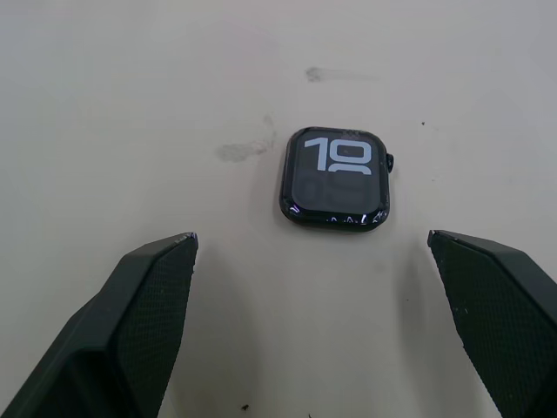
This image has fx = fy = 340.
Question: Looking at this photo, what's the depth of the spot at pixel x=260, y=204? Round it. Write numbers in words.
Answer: thirteen centimetres

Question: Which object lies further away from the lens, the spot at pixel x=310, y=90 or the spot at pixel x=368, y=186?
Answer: the spot at pixel x=310, y=90

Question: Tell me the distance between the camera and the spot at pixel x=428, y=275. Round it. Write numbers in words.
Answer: eleven centimetres

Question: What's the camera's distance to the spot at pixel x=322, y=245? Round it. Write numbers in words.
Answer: twelve centimetres

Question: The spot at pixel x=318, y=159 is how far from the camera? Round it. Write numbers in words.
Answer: twelve centimetres

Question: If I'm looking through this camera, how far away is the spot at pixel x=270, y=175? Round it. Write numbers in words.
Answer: thirteen centimetres

